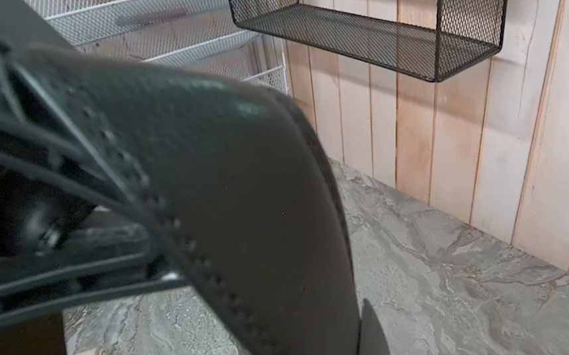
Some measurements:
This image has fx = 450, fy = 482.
Is it point (41, 88) or point (492, 60) that's closer to the camera?
Answer:
Point (41, 88) is nearer.
Tell me: point (445, 257) or point (36, 67), which is nearer the camera?
Answer:
Point (36, 67) is in front.
the depth at point (321, 110)?
Answer:
79.4 centimeters from the camera.
Which is farther from the spot the photo was taken from, point (105, 156) or point (428, 91)?
Answer:
Point (428, 91), I'd say.
How far is point (105, 156) from point (428, 91)?
Answer:
Around 57.2 centimeters.
How far from point (41, 88) is point (445, 257)?
Answer:
It comes to 55.3 centimeters.
